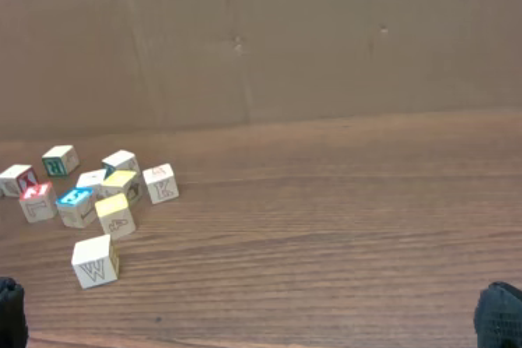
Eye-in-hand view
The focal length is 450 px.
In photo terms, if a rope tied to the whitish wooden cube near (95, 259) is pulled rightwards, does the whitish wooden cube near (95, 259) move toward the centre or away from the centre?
toward the centre
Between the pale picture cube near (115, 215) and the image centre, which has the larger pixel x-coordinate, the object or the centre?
the centre
